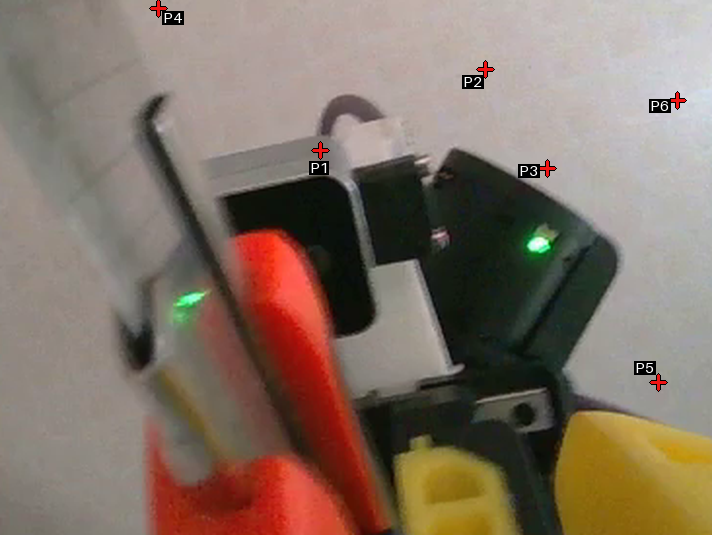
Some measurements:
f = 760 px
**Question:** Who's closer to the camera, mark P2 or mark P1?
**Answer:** mark P1

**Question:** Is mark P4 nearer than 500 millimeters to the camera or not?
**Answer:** no

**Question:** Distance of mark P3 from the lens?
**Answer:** 693 millimeters

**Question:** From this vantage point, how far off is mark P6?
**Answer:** 681 millimeters

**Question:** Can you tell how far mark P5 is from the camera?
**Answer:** 717 millimeters

